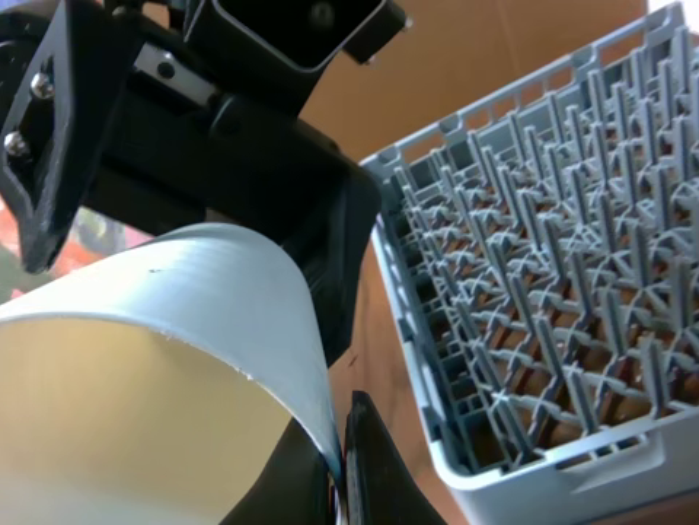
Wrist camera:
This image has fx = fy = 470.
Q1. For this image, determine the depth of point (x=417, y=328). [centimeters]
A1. 46.5 centimeters.

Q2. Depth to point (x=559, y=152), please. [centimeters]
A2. 63.2 centimeters.

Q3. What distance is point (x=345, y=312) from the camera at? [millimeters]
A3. 148 millimeters.

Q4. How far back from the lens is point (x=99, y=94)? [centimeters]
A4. 12.1 centimeters.

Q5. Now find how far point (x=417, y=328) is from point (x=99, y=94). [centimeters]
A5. 38.4 centimeters.

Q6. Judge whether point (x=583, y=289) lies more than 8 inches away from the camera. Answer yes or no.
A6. Yes.

